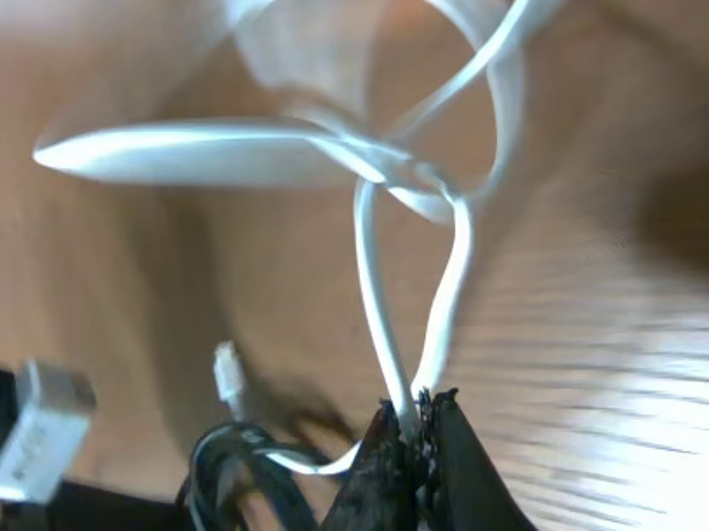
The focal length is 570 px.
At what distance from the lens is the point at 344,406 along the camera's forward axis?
0.189 meters

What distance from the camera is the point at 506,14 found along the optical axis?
0.389ft

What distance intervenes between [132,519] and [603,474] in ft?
0.668

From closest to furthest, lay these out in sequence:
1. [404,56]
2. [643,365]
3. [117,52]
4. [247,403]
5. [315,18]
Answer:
[643,365], [404,56], [315,18], [247,403], [117,52]

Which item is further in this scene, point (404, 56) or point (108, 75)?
point (108, 75)

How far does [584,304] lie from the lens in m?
0.119

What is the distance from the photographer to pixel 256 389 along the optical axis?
22.9 centimetres

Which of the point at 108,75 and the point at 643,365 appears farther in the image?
the point at 108,75

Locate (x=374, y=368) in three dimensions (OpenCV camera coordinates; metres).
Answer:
(0.007, 0.032, 0.175)

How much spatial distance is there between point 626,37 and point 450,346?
84 millimetres

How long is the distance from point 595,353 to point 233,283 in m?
0.148

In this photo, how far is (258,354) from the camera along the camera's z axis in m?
0.224

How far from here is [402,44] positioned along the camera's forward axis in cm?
14.2

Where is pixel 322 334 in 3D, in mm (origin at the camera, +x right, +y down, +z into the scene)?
(-10, 23, 191)

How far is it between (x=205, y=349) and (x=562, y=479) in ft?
0.558

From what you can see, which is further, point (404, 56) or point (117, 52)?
point (117, 52)

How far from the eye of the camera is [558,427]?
0.426 ft

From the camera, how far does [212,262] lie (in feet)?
0.778

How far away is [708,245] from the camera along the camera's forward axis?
0.322 feet

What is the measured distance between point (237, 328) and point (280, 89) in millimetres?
98

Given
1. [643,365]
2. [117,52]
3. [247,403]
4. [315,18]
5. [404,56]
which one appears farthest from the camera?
[117,52]

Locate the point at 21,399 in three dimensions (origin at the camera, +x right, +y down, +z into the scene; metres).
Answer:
(-0.117, 0.047, 0.209)
